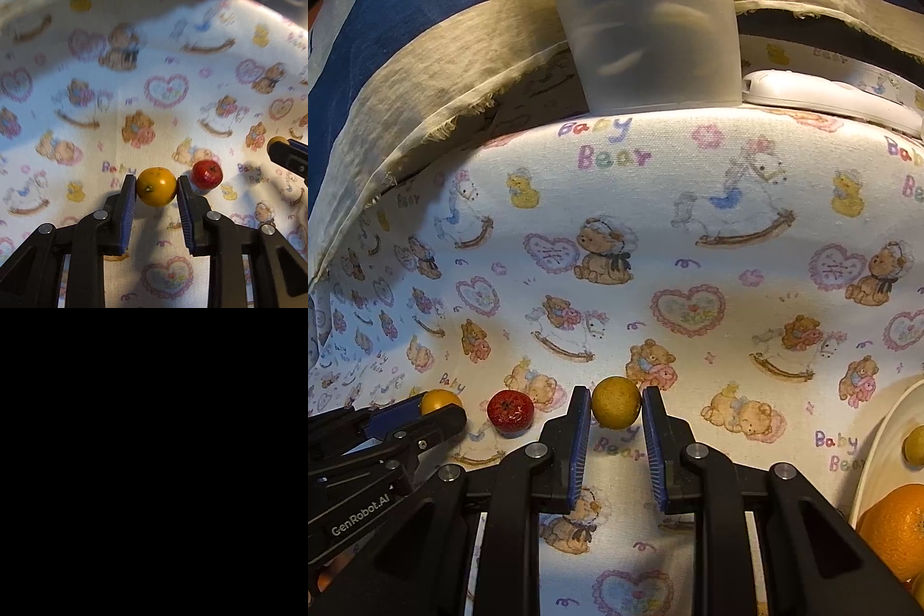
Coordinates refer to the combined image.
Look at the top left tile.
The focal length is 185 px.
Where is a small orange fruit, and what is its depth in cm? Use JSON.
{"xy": [157, 186], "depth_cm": 11.0}
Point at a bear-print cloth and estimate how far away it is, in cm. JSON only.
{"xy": [164, 59], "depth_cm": 12.6}
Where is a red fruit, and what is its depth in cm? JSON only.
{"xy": [207, 173], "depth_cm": 13.9}
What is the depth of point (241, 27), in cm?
10.7
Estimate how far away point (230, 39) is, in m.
0.11
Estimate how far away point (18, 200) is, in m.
0.12
